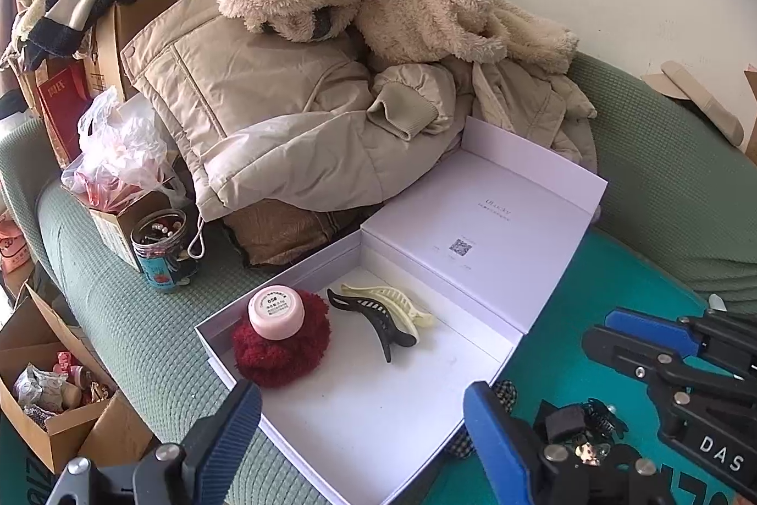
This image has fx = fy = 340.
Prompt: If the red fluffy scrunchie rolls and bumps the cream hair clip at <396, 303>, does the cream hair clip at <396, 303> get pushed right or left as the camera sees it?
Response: right

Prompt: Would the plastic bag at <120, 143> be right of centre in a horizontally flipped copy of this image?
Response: yes

